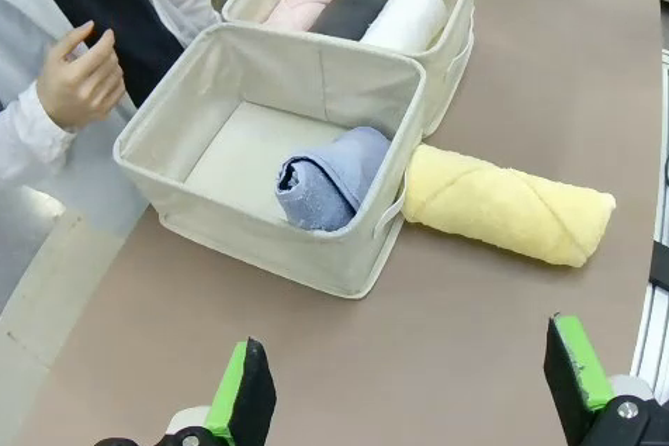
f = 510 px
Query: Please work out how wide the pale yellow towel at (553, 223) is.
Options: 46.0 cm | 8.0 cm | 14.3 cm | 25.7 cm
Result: 8.0 cm
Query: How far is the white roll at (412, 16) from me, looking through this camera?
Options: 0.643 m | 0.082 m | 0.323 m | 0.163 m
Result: 0.643 m
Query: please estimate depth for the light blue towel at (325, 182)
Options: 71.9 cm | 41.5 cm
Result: 41.5 cm
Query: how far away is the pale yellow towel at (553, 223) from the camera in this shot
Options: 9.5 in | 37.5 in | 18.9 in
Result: 18.9 in
